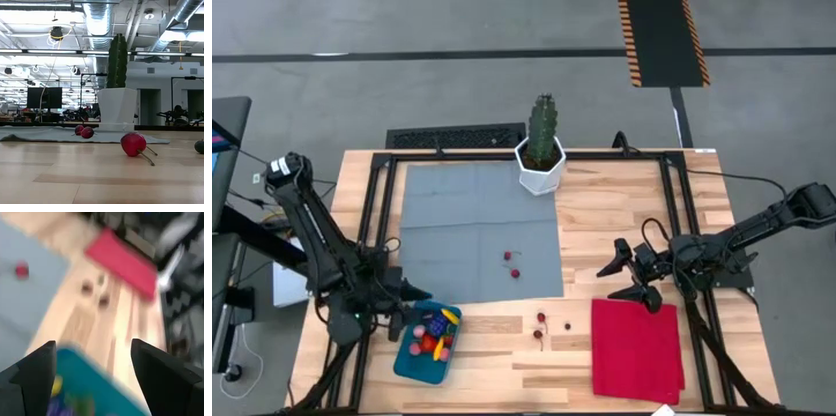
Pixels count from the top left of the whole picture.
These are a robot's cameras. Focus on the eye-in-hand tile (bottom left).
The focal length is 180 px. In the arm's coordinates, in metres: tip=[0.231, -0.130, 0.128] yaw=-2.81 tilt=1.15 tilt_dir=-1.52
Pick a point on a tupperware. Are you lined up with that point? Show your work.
Tupperware: at (85, 383)
Spot straight below the gripper: (17, 405)
Gap right in the picture ≈ 0.063 m
Gap up in the picture ≈ 0.025 m
Picture right, in the arm's axes = (cos(yaw), sin(yaw)) = (cos(-2.81), sin(-2.81)) = (-0.946, -0.326)
Picture up, in the arm's axes = (-sin(yaw), cos(yaw)) = (0.326, -0.946)
Move = gap right · picture right + gap up · picture up = 0.063 · (-0.946, -0.326) + 0.025 · (0.326, -0.946) = (-0.051, -0.044) m
New position = tip + move = (0.231, -0.130) + (-0.051, -0.044) = (0.180, -0.174) m
Length of the move = √((-0.051)² + (-0.044)²) = 0.067 m
Lined up (within 0.02 m)? 0.067 ≥ 0.02, so no
